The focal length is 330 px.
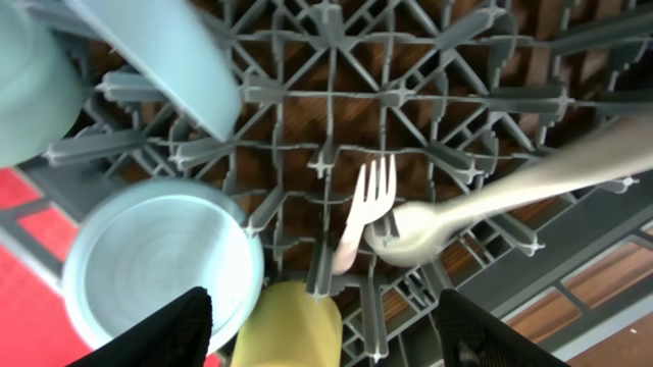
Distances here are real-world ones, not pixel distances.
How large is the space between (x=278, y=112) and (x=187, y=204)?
0.326 feet

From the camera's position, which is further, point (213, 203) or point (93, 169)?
point (93, 169)

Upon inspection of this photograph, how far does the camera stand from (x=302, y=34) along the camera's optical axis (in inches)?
9.26

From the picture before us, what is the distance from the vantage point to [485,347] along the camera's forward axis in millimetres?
68

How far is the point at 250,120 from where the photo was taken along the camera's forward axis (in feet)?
0.811

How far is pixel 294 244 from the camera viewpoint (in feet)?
0.882

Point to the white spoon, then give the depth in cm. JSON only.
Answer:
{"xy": [480, 208], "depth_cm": 22.8}

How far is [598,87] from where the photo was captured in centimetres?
22.7

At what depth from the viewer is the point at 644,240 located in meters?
0.187

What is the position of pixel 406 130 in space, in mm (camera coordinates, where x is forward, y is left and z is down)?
(247, -62, -38)

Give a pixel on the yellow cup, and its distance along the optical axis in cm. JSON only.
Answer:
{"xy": [291, 328], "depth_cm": 21.8}

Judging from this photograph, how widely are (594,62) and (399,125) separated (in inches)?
5.37

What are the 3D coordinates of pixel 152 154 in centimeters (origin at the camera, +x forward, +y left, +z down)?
(25.7, 13.3, -2.2)

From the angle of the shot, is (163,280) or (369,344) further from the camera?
(369,344)

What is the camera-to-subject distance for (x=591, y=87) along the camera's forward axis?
0.747 ft

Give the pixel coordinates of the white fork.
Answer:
[364, 208]

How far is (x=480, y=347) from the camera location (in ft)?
0.228

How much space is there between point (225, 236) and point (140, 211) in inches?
1.86

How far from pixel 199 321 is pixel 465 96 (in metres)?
0.227
